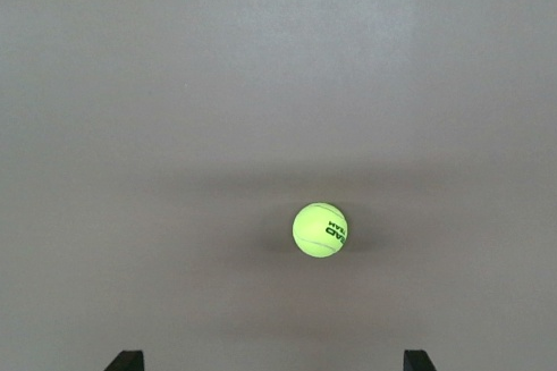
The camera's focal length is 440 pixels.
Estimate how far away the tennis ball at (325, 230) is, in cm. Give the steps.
Physical size: about 6.0 cm
Endpoints: (293, 230), (347, 230)
Size in the image = 347 - 293 = 54 px
Distance from the camera = focal length * physical size / size in the image = 440 * 6.0 / 54 = 48.9 cm
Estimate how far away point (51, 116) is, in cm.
51.0
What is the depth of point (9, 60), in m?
0.494
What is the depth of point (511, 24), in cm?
45.9
